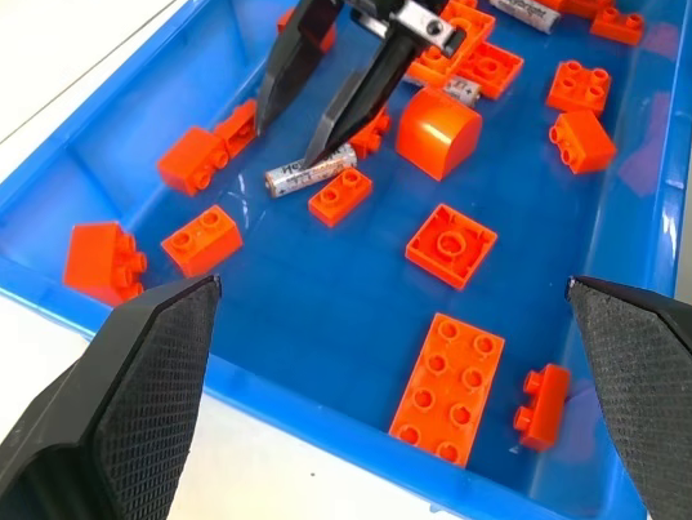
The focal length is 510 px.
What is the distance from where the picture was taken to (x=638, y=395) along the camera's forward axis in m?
0.079

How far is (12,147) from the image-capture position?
10.26 inches

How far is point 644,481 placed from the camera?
7.9 centimetres

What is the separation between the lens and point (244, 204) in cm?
24.6

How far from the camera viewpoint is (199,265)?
0.723 feet

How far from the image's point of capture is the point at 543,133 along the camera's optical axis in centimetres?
27.4

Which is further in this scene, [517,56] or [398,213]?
[517,56]

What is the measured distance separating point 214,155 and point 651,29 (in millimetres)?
265

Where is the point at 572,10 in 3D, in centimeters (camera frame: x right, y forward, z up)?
(14.9, 32.8, 16.4)

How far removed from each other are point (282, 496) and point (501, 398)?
9.2 cm

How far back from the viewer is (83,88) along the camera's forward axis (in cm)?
28.3

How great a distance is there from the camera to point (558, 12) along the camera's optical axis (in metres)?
0.315

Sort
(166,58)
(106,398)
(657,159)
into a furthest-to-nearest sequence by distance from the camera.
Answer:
1. (166,58)
2. (657,159)
3. (106,398)

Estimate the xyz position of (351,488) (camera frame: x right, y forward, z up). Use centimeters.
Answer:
(0.2, 18.8, -8.5)

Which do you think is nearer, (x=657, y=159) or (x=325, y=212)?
(x=657, y=159)

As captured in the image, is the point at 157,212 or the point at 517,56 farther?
the point at 517,56

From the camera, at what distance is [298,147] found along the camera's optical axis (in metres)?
0.264

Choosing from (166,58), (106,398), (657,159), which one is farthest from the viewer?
(166,58)

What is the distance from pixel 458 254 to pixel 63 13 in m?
0.295

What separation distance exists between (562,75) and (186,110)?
207 mm

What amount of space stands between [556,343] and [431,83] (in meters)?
0.149

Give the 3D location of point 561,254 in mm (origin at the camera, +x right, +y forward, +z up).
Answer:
(99, 234, 2)

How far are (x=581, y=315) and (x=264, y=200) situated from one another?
177mm
